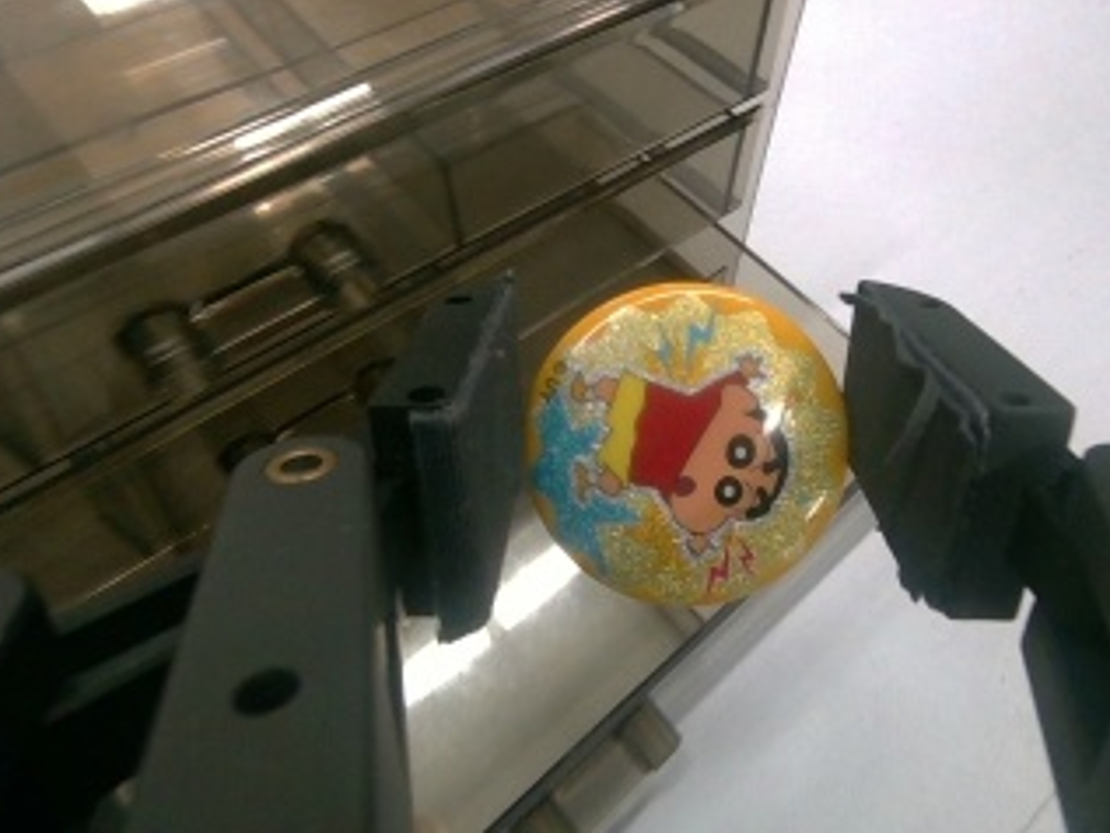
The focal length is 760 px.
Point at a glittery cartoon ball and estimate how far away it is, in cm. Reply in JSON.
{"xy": [688, 446], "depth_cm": 10.3}
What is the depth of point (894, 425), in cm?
9.7
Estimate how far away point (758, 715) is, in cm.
16.4
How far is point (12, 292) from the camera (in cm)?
8.7
